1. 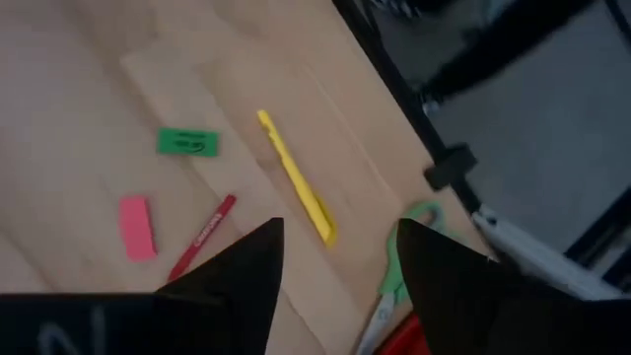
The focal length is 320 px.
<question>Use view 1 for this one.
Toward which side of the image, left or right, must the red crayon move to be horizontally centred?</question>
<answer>right</answer>
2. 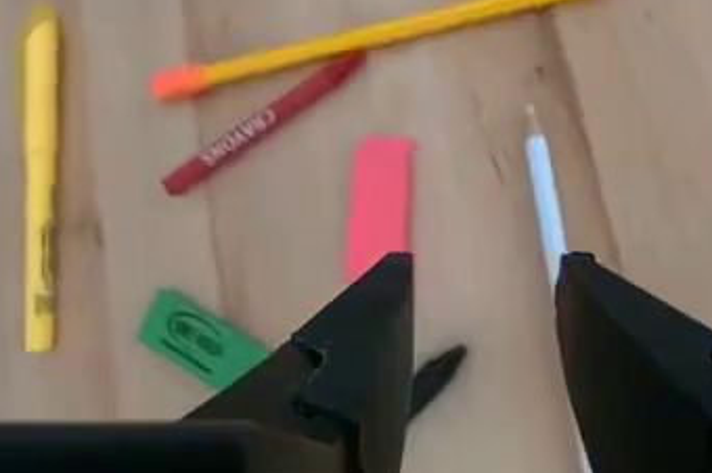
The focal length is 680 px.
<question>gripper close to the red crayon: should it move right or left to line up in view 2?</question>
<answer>left</answer>
